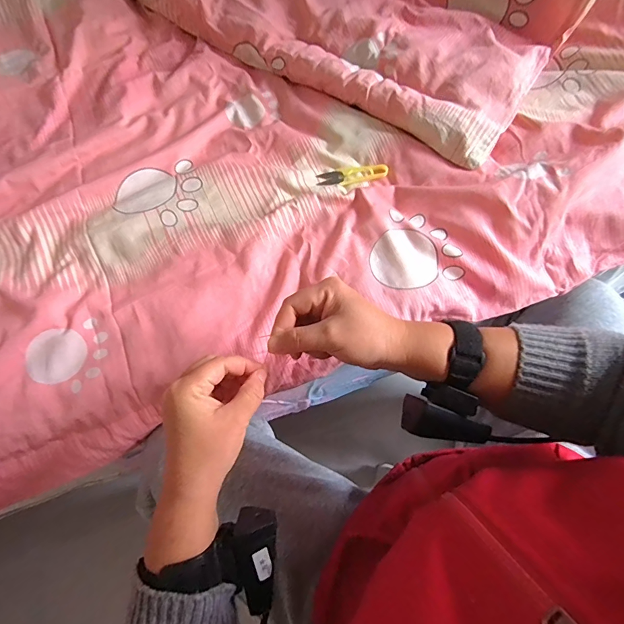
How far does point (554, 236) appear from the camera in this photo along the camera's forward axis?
18.65 inches

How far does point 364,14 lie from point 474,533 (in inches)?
25.54

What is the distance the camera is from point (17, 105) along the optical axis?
590mm

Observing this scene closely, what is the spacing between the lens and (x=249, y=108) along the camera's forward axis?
0.574 metres

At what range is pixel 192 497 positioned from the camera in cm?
27.9

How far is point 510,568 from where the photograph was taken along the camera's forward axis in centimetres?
19.8

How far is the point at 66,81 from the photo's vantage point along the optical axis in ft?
1.954

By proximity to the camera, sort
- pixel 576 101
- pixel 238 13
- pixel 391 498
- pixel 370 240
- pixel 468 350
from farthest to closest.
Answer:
pixel 238 13 → pixel 576 101 → pixel 370 240 → pixel 391 498 → pixel 468 350

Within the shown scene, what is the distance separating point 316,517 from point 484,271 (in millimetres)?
344

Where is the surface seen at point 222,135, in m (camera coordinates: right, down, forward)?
(-0.127, -0.250, 0.553)

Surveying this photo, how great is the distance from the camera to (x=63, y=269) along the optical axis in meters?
0.473

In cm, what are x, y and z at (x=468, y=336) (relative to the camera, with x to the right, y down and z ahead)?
(13.0, 2.1, 32.6)

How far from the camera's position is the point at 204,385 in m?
0.303

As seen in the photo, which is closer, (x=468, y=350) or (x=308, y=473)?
(x=468, y=350)

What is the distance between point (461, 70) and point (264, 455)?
551mm

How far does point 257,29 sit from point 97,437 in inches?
23.68

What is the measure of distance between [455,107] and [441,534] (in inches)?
18.96

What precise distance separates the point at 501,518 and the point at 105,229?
0.495 meters

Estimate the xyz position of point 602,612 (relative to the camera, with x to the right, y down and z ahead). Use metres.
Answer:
(0.122, 0.126, 0.164)

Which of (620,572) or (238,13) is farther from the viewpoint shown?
(238,13)

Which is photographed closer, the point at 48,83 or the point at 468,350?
the point at 468,350

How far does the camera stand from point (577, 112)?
52.5 centimetres

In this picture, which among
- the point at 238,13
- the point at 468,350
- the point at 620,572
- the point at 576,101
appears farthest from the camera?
the point at 238,13
